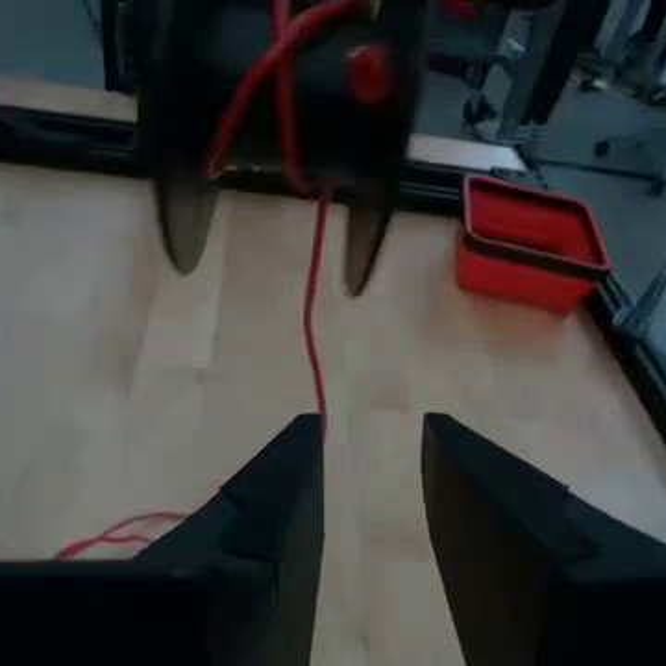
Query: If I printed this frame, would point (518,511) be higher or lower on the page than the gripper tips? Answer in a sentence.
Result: Point (518,511) is lower in the frame.
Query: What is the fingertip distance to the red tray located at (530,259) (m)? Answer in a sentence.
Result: That's about 0.377 meters.
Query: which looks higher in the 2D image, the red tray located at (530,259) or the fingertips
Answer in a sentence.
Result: In the 2D image, the red tray located at (530,259) appears higher than the fingertips.
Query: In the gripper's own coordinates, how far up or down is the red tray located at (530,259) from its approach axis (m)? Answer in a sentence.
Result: Shift 0.048 meters down.
